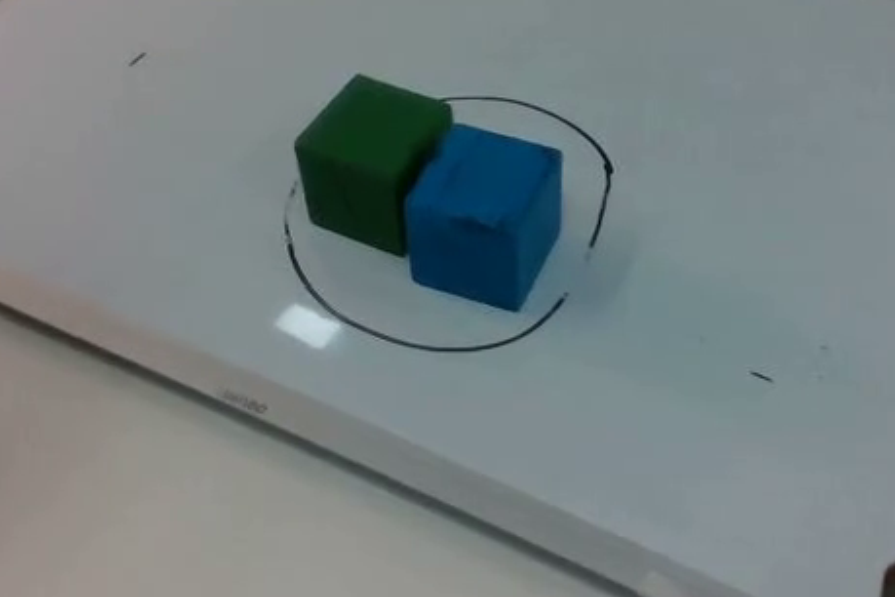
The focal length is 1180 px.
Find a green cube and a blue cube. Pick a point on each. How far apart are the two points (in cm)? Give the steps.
Green cube: at (363, 151), depth ≈ 48.1 cm
Blue cube: at (484, 199), depth ≈ 45.9 cm
Offset across the image ≈ 5.4 cm
Depth offset = 48.1 − 45.9 = 2.2 cm
Total distance = √(offset across the image² + depth offset²) = √(5.4² + 2.2²) = 5.8 cm
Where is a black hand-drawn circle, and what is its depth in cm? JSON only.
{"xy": [498, 100], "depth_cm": 57.4}
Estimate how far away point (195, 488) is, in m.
0.44
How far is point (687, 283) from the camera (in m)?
0.49
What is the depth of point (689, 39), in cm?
59.8
